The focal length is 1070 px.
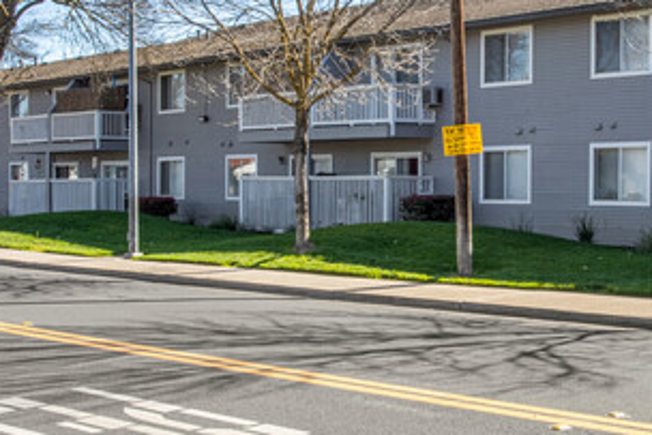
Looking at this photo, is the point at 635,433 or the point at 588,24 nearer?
the point at 635,433

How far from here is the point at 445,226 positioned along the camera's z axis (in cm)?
2344

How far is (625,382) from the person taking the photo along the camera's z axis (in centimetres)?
841

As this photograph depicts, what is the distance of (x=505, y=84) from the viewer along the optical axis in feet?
85.1

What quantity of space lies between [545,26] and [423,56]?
3000mm

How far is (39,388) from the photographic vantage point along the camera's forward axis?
28.6ft

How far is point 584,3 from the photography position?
2315cm

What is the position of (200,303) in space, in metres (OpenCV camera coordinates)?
(-1.72, 1.19, 15.25)

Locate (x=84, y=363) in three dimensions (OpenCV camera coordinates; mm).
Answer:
(-2119, 1295, 9869)

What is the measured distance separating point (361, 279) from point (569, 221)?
27.0 feet

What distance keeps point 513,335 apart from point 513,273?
5.82m

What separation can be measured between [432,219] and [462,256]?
8731 mm

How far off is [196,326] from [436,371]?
4.10 m

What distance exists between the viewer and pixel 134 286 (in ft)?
60.3

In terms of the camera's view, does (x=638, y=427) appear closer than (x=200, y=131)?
Yes

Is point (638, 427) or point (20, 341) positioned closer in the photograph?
point (638, 427)

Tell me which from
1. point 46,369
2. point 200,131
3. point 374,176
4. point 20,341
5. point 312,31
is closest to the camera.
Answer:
point 46,369

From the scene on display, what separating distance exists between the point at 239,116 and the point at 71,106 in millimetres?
11841

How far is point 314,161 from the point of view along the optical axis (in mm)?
32094

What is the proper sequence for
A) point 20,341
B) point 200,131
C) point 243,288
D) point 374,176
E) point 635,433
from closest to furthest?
point 635,433, point 20,341, point 243,288, point 374,176, point 200,131

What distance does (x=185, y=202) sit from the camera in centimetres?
3640

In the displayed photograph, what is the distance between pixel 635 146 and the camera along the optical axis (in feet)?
75.6

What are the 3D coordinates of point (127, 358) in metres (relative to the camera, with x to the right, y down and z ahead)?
(-1.78, 1.28, 10.03)
